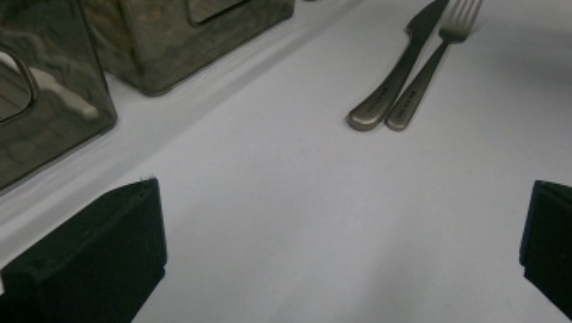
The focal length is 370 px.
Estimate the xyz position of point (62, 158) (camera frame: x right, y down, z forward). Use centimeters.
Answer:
(-11.1, -0.1, 19.0)

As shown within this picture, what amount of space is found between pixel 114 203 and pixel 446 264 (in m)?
0.143

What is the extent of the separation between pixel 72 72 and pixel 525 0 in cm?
41.4

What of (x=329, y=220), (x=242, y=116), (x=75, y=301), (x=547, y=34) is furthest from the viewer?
(x=547, y=34)

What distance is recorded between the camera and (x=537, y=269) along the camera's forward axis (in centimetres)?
7.6

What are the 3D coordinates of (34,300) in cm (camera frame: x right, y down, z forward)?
(-3.7, 2.0, 5.6)

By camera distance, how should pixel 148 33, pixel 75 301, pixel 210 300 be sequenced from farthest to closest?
pixel 148 33, pixel 210 300, pixel 75 301

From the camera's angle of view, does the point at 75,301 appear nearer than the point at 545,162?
Yes

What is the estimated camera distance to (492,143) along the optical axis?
0.219 metres

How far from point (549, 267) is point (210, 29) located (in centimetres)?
21.6

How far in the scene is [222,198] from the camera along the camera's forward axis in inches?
7.14

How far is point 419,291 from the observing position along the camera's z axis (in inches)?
6.03

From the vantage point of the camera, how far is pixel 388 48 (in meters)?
0.287

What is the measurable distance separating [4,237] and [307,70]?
7.48 inches

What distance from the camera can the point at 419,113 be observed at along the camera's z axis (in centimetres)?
23.4

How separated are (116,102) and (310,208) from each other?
0.132 m

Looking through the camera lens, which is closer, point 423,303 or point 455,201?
point 423,303

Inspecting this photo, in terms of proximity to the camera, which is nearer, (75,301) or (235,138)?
(75,301)

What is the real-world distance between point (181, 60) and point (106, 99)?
51 millimetres

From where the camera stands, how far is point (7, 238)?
16.1 centimetres

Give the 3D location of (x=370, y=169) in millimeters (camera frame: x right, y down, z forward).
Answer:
(46, 4, 199)

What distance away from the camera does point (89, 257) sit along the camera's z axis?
0.065 meters

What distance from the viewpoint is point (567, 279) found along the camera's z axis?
0.069 meters
